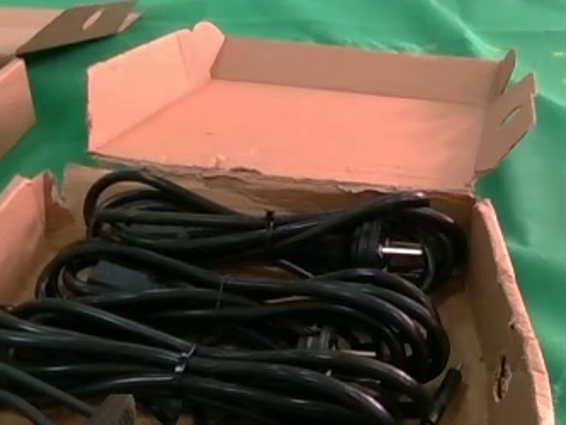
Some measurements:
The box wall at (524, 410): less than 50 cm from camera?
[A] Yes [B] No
A
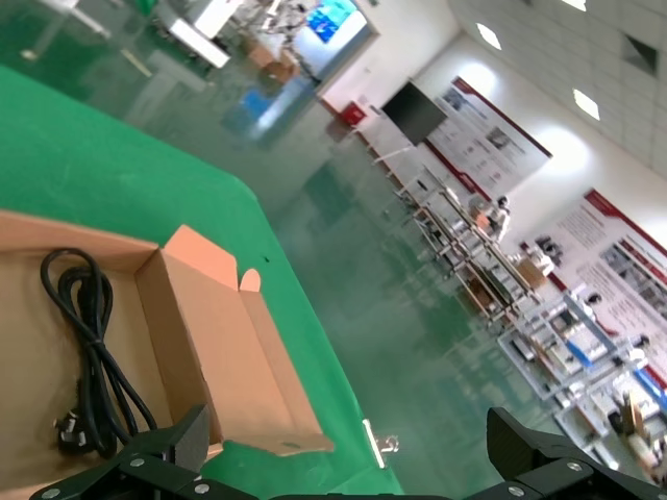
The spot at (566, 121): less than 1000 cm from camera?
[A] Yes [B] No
A
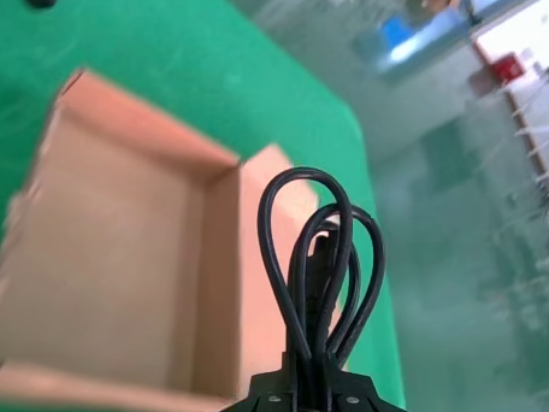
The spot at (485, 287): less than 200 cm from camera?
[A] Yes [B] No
B
